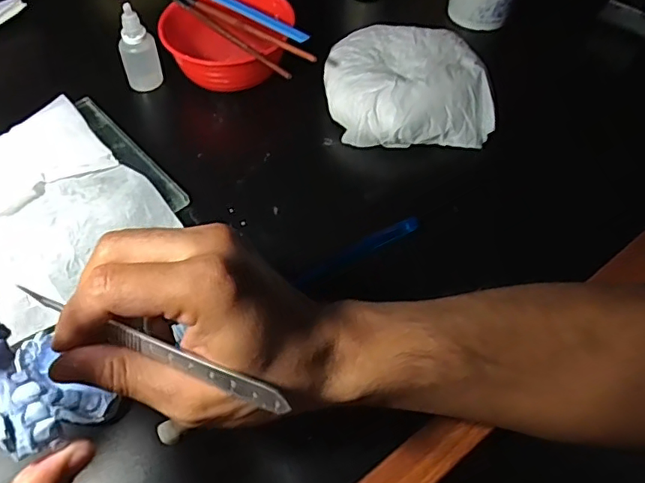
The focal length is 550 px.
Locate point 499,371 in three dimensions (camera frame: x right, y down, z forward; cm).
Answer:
(8.1, 6.0, 27.4)

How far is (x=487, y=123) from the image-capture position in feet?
1.415

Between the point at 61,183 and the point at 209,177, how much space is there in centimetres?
10.7

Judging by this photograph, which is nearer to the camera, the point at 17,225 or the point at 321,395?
the point at 321,395

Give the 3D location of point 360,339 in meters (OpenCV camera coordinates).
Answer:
(0.016, 0.045, 0.264)

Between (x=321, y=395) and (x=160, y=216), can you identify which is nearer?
(x=321, y=395)

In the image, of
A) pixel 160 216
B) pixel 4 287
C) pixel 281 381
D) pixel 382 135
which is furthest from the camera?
pixel 382 135

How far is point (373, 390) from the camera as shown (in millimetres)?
262

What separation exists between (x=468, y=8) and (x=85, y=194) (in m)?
0.374

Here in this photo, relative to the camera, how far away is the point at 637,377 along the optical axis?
28.4cm

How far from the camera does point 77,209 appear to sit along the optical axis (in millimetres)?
365

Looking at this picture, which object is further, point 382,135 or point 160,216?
point 382,135

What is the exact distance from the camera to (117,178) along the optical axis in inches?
15.13

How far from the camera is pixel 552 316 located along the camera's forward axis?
0.950 feet

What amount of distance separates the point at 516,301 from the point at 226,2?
0.329 m

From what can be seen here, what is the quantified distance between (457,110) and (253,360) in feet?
0.897

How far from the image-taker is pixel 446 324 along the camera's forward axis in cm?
27.5

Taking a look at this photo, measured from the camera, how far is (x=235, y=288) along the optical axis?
225 millimetres

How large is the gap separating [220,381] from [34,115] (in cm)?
29.9

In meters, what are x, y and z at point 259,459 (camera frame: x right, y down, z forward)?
(-0.035, 0.116, 0.299)

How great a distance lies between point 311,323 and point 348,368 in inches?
1.04

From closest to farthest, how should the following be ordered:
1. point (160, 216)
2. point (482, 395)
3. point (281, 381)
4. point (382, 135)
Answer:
point (281, 381) → point (482, 395) → point (160, 216) → point (382, 135)

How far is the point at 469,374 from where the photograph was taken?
0.273 m
